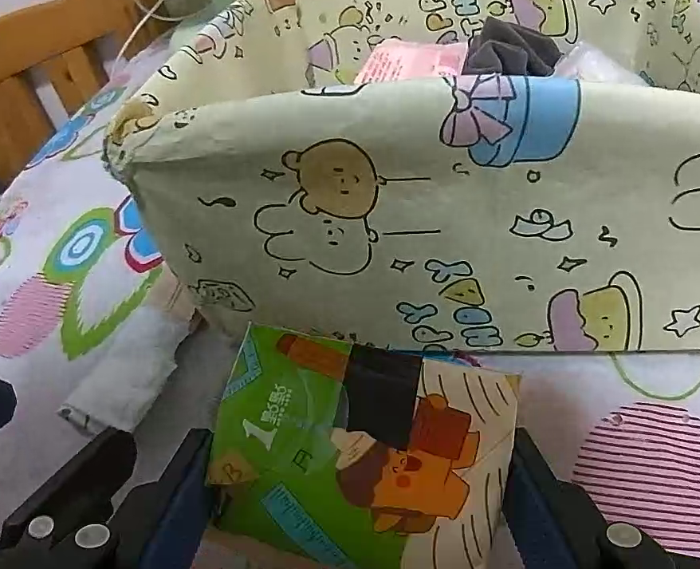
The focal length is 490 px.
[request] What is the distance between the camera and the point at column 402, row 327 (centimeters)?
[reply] Roughly 15.1 centimeters from the viewpoint.
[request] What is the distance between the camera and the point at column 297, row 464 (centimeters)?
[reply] About 10.2 centimeters from the camera.
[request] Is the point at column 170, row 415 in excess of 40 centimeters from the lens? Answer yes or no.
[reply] No.
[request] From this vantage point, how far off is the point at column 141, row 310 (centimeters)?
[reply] It's 21.0 centimeters away.
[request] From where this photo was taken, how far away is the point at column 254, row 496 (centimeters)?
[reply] It's 9.9 centimeters away.
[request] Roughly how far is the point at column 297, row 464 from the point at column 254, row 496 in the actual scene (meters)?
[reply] They're about 0.012 meters apart.
